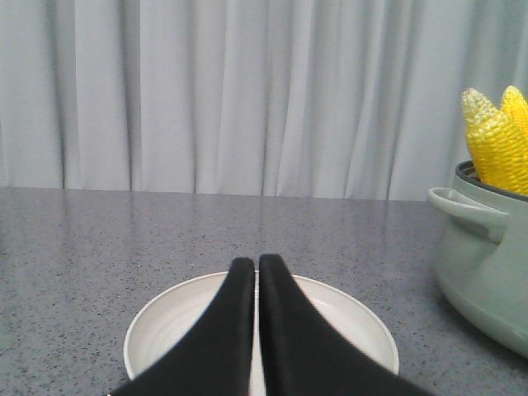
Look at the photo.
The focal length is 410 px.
Input: If this photo were printed on thin paper and viewed from the back against a light, which side would the white plate at x=171, y=313 be on, right or left?
(1) left
(2) right
Output: (2)
Input: Would telling the robot to swing its gripper rightward in the camera frame send it toward it or away from it, with respect to the corn at x=496, y=140?
(1) toward it
(2) away from it
Output: (1)
